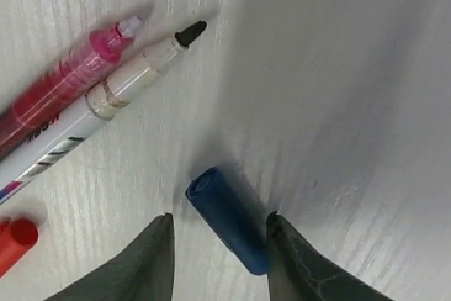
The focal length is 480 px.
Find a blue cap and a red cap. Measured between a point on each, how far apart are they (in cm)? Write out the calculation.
Blue cap: pixel (216, 201), depth ≈ 13.8 cm
Red cap: pixel (8, 242), depth ≈ 16.0 cm
Offset across the image ≈ 7.2 cm
Depth offset = 16.0 − 13.8 = 2.2 cm
Total distance = √(offset across the image² + depth offset²) = √(7.2² + 2.2²) = 7.5 cm
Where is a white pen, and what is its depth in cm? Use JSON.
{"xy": [84, 116], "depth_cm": 12.2}
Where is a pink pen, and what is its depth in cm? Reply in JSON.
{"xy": [95, 57], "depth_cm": 11.2}
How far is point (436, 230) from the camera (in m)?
0.15
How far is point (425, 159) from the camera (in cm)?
13.0
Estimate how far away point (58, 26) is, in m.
0.12
